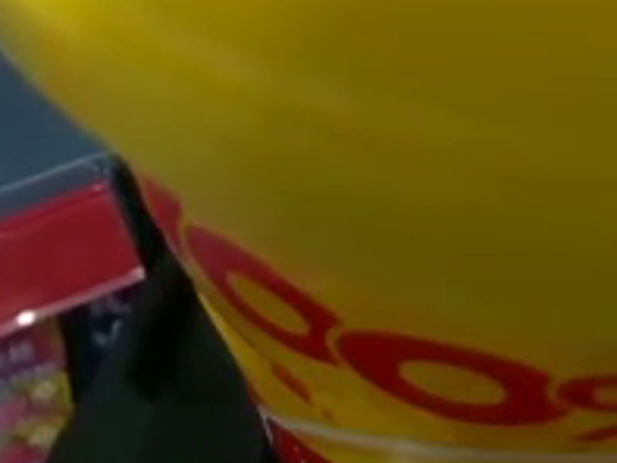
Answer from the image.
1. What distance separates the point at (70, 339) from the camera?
30.4 in
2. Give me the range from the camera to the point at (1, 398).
29.5 in
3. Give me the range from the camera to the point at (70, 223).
13.3 in
